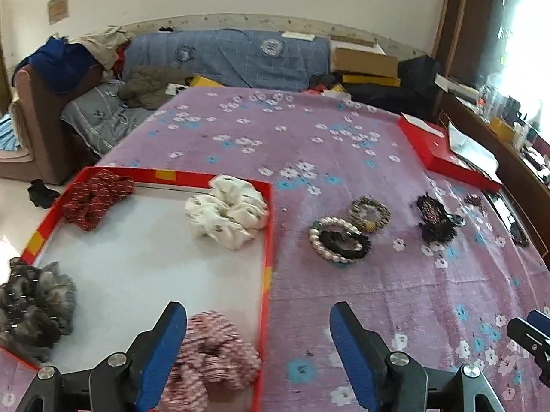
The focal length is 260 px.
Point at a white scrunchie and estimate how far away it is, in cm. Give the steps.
Position in the image: (231, 215)
Edges: (211, 194), (249, 239)
Size in the image = sqrt((249 - 211)**2 + (239 - 194)**2) = 59 px
Actual size ~ 6.4 cm
Depth = focal length * actual size / size in the image = 260 * 6.4 / 59 = 28.2 cm
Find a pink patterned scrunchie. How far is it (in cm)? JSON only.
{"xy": [214, 354], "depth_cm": 17.6}
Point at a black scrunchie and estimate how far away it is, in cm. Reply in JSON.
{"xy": [331, 238], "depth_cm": 30.1}
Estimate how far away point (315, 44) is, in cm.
126.7
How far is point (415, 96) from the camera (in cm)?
108.8
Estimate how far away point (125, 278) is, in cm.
23.3
